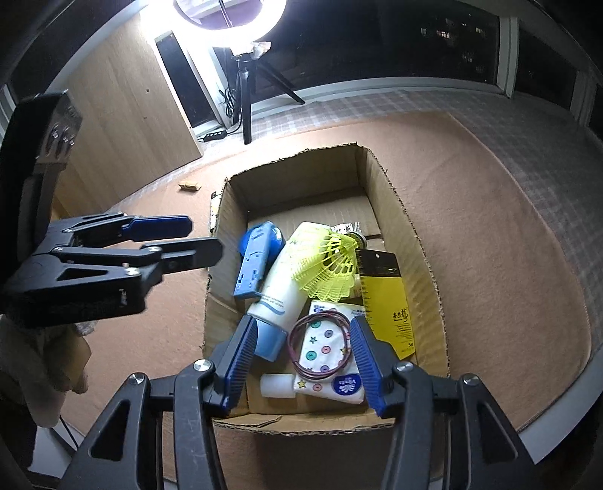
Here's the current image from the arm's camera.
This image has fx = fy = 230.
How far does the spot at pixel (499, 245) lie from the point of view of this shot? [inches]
7.8 in

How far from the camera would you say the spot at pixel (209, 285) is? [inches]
7.3 in

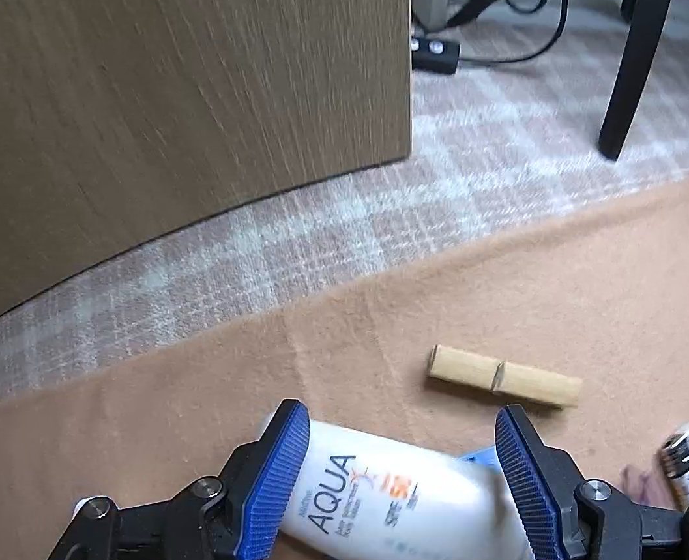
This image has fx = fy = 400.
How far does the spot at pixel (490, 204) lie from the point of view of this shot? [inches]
7.1 in

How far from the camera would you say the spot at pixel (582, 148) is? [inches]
7.4 in

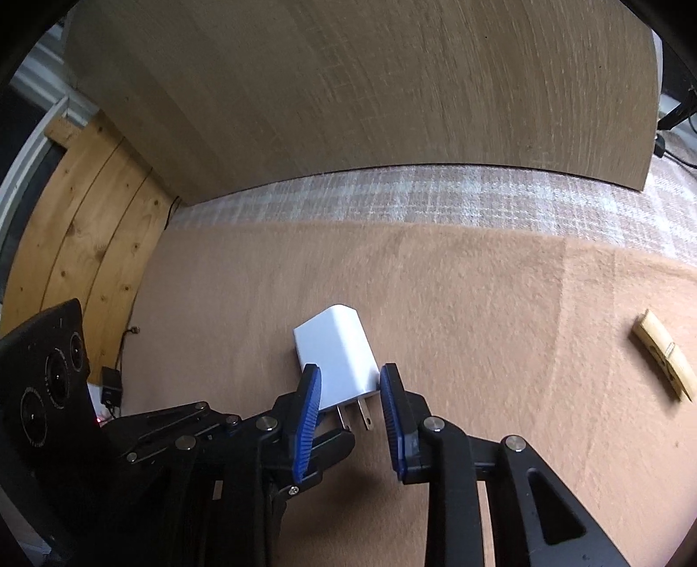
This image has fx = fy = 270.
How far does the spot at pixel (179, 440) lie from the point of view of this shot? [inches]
2.4 in

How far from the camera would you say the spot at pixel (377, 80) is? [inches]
5.7 in

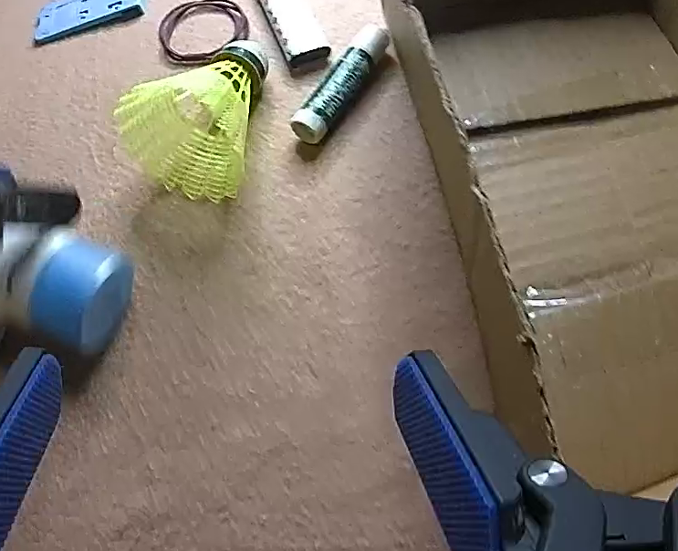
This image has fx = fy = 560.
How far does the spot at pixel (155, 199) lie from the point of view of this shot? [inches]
9.7 in

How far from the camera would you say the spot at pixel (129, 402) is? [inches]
8.3 in

